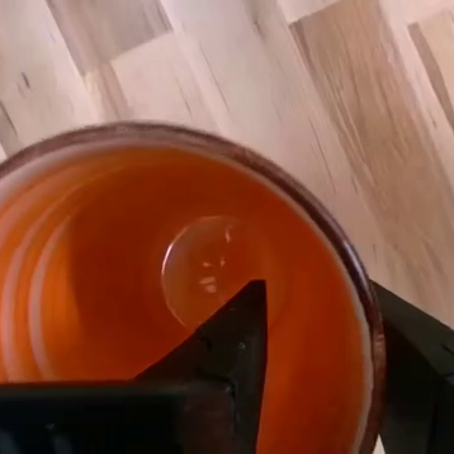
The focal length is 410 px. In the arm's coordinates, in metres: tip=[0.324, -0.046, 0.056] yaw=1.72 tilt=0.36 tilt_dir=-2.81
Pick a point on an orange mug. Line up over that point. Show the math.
Orange mug: at (60, 275)
Spot straight below the gripper: (311, 269)
Offset right in the image ≈ -0.067 m
Offset up in the image ≈ 0.005 m
Image right, in the arm's axes = (cos(yaw), sin(yaw)) = (cos(1.72), sin(1.72)) = (-0.149, 0.989)
Image up, in the arm's axes = (-sin(yaw), cos(yaw)) = (-0.989, -0.149)
Move = offset right * image right + offset up * image up = -0.067 * (-0.149, 0.989) + 0.005 * (-0.989, -0.149) = (0.005, -0.067) m
Goal = tip + move = (0.324, -0.046) + (0.005, -0.067) = (0.329, -0.113) m
Distance to move = sqrt(0.005^2 + (-0.067)^2) = 0.067 m
Lined up before moving (within 0.02 m)? 0.067 >= 0.02, so no
